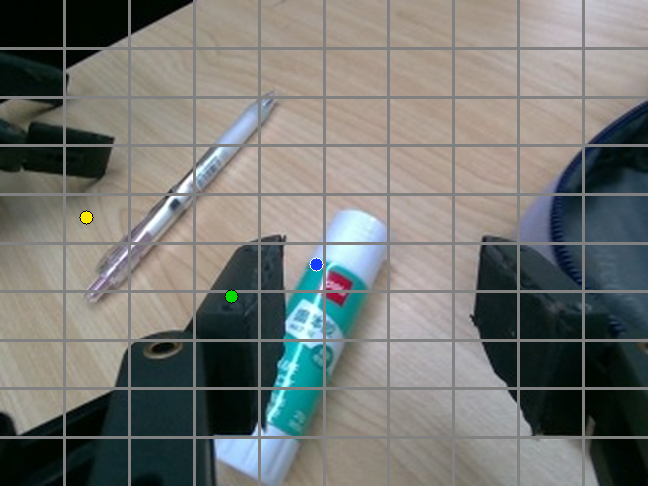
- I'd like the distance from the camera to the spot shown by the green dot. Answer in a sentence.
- I'd say 75mm.
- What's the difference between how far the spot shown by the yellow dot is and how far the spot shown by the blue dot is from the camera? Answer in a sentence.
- My estimate is 75mm.
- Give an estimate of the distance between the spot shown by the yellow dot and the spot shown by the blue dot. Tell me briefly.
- Close to 143mm.
